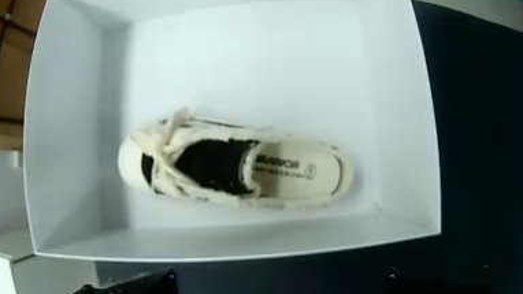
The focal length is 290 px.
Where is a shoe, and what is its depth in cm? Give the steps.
Location: (185, 156)
Edge pixels: (227, 204), (244, 128)
Apparent size = sqrt((244 - 227)**2 + (204 - 128)**2) = 78 px
Physical size ~ 7.1 cm
Depth = focal length * physical size / apparent size = 290 * 7.1 / 78 = 26.4 cm
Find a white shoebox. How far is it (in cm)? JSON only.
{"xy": [282, 29], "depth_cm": 34.0}
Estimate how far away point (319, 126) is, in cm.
34.2
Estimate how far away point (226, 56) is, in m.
0.34
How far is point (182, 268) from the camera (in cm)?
34.2
